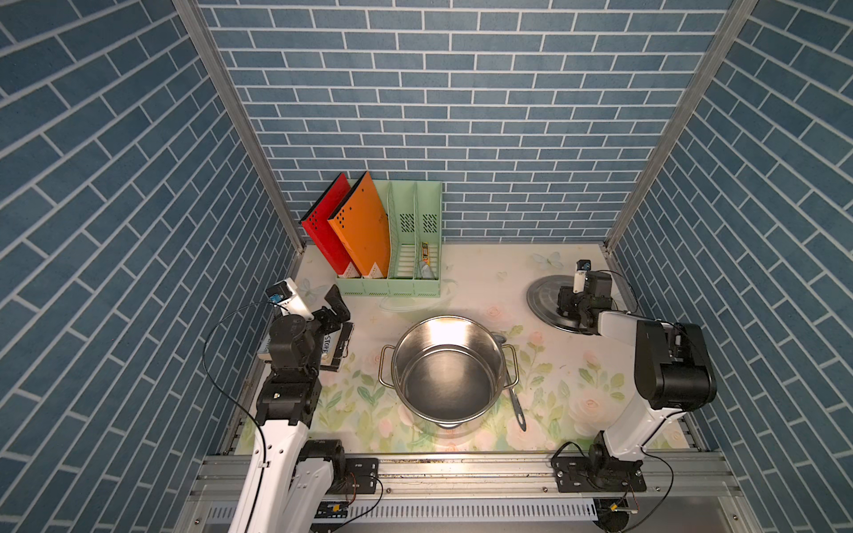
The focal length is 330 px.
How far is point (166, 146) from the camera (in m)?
0.66
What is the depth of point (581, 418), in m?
0.84
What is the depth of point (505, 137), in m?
0.94
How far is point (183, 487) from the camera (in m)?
0.70
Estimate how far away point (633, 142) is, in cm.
96.8
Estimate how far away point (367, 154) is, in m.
0.99
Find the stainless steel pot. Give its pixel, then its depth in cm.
(448, 371), 92.6 cm
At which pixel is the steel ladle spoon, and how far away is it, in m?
(519, 414), 0.840 m
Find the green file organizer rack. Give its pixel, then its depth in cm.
(415, 252), 116.1 cm
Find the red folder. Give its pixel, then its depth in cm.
(316, 226), 88.8 cm
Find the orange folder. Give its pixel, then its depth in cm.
(361, 219), 91.7 cm
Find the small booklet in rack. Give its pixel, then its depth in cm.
(427, 272), 111.9 cm
